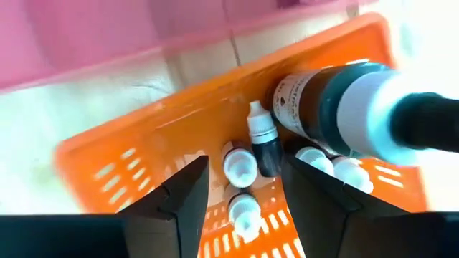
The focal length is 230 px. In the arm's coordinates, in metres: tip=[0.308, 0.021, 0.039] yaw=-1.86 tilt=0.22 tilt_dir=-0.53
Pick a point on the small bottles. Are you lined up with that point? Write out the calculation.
Small bottles: at (259, 140)
Where the gripper would land: (246, 158)
Offset right in the image ≈ 0.011 m
Offset up in the image ≈ 0.006 m
Image right, in the arm's axes = (cos(yaw), sin(yaw)) = (cos(-1.86), sin(-1.86)) = (-0.285, -0.958)
Image up, in the arm's axes = (-sin(yaw), cos(yaw)) = (0.958, -0.285)
Move = offset right × image right + offset up × image up = 0.011 × (-0.285, -0.958) + 0.006 × (0.958, -0.285) = (0.003, -0.012) m
New position = tip + move = (0.308, 0.021) + (0.003, -0.012) = (0.311, 0.009) m
Distance to move = √(0.003² + (-0.012)²) = 0.012 m
Lined up (within 0.02 m)? 0.012 < 0.02, so yes
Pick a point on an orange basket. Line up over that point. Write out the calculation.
Orange basket: at (108, 172)
Where the gripper would land: (246, 158)
Offset right in the image ≈ -0.070 m
Offset up in the image ≈ -0.005 m
Image right, in the arm's axes = (cos(yaw), sin(yaw)) = (cos(-1.86), sin(-1.86)) = (-0.285, -0.958)
Image up, in the arm's axes = (-sin(yaw), cos(yaw)) = (0.958, -0.285)
Move = offset right × image right + offset up × image up = -0.070 × (-0.285, -0.958) + (-0.005) × (0.958, -0.285) = (0.015, 0.068) m
New position = tip + move = (0.308, 0.021) + (0.015, 0.068) = (0.323, 0.089) m
Distance to move = √(0.015² + 0.068²) = 0.070 m
Lined up to begin with (within 0.02 m)? 0.070 ≥ 0.02, so no
